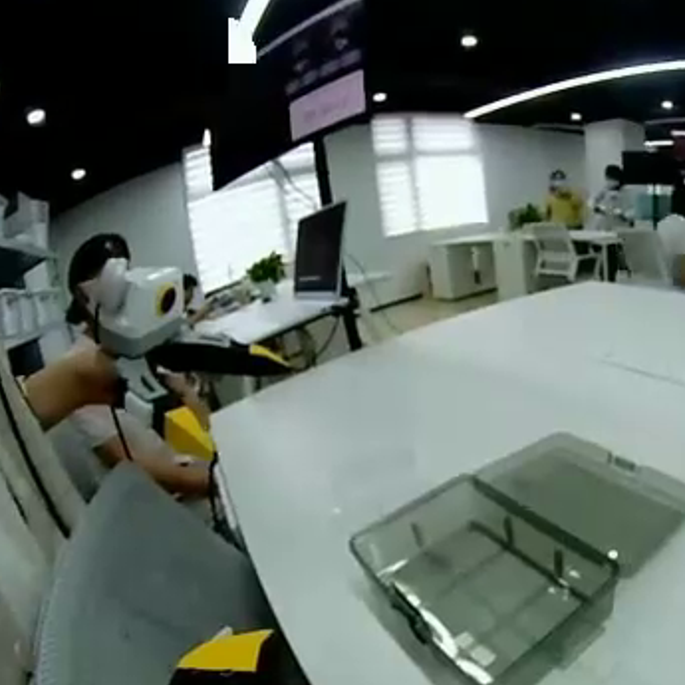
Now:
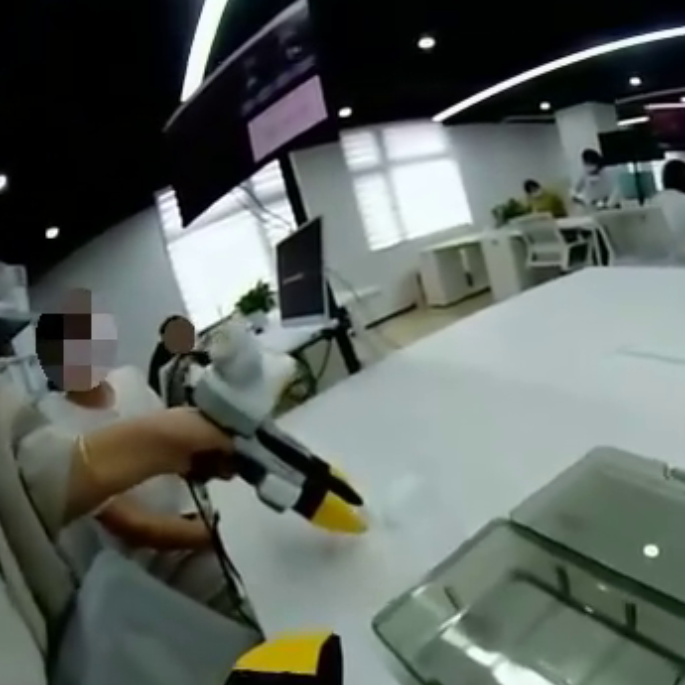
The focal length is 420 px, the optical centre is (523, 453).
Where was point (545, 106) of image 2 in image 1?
[575, 117]
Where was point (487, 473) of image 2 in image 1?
[462, 446]
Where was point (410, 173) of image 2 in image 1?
[433, 165]
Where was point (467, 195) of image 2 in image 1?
[487, 195]
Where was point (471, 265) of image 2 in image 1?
[481, 263]
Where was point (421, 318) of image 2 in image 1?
[426, 308]
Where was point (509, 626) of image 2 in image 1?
[460, 563]
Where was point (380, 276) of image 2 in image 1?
[390, 263]
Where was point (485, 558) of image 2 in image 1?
[449, 507]
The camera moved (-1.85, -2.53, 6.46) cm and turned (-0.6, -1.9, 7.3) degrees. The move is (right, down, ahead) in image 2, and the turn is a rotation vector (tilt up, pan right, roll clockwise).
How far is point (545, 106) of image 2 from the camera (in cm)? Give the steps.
Same point in image 1: (575, 117)
Lens distortion: too large to triangulate
Estimated depth ≈ 453.1 cm
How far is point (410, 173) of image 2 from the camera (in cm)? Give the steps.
Same point in image 1: (433, 165)
Lens distortion: too large to triangulate
Estimated depth ≈ 437.3 cm
